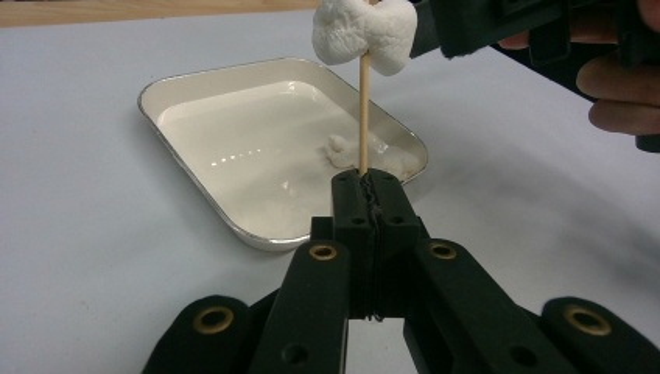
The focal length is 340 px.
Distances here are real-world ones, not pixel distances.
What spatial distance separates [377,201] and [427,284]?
2.9 centimetres

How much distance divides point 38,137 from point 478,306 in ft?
0.776

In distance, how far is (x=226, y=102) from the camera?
0.818 feet

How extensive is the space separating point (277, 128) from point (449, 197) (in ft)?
0.426

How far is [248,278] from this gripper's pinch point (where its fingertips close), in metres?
0.077

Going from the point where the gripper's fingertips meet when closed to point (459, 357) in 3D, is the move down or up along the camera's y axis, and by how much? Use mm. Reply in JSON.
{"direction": "down", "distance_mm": 19}

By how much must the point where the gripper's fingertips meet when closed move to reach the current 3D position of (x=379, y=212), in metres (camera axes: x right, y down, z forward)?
(0.003, -0.001, -0.030)

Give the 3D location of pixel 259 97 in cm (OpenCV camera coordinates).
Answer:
(-5.5, -7.0, 26.3)

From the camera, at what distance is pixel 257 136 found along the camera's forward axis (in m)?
0.231

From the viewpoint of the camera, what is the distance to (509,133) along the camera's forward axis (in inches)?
12.60

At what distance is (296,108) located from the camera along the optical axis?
264mm

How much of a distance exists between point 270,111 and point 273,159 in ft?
0.175

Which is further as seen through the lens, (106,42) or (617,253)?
(106,42)

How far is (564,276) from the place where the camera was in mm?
210

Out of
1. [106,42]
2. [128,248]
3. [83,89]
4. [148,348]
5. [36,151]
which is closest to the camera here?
[148,348]

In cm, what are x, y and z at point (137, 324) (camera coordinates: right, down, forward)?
(-7.8, 5.6, 13.6)

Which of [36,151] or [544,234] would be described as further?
[544,234]

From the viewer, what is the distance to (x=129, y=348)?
0.130 meters

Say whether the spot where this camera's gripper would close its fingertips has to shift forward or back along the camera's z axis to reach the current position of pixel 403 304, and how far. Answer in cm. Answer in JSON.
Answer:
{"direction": "back", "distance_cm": 3.3}

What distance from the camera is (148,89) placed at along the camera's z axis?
211mm

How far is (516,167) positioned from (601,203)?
0.074m

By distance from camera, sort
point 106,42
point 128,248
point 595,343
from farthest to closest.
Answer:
point 106,42 → point 128,248 → point 595,343

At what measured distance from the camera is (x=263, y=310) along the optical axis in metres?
0.065

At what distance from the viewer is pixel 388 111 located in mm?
297

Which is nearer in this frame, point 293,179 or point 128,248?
point 128,248

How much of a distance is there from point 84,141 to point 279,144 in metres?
0.114

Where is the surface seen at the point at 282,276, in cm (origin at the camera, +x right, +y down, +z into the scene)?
(-2.3, 4.4, 16.5)
